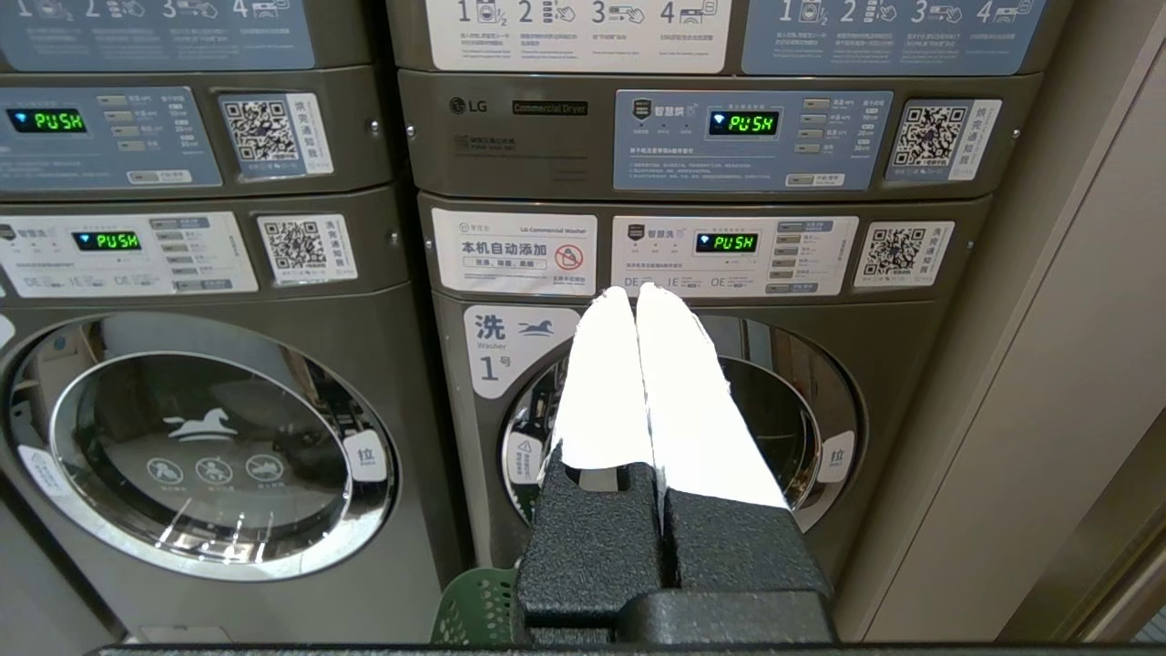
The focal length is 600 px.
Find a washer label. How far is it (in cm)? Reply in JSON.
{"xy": [706, 256], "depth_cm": 68.9}
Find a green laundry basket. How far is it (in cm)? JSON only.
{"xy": [471, 622], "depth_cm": 107.3}
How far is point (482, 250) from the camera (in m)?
0.693
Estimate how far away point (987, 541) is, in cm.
99.5
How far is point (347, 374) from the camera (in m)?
0.814
